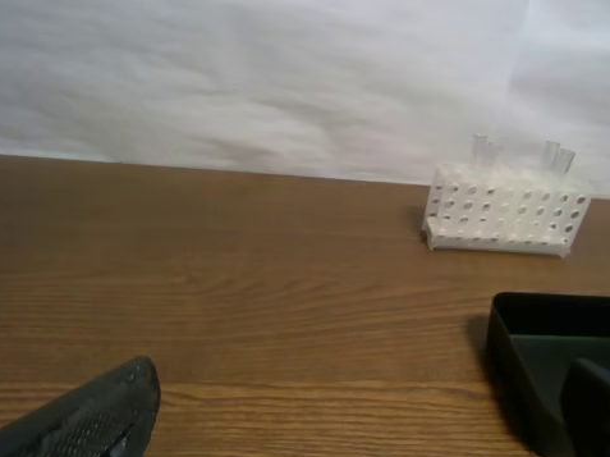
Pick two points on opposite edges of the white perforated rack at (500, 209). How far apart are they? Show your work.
True span ≈ 18.6 cm
Edges: (429, 190), (589, 201)
Span in the image = √((589 - 429)² + (201 - 190)²) = 160 px
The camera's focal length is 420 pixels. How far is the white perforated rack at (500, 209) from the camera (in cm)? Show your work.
Depth = focal length · true span / span in the image = 420 · 18.6 / 160 = 48.8 cm
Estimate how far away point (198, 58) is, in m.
0.537
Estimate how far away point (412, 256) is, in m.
0.481
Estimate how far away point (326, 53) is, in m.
0.552
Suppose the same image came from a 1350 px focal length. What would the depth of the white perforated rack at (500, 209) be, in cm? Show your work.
Depth = focal length · true span / span in the image = 1350 · 18.6 / 160 = 156.9 cm
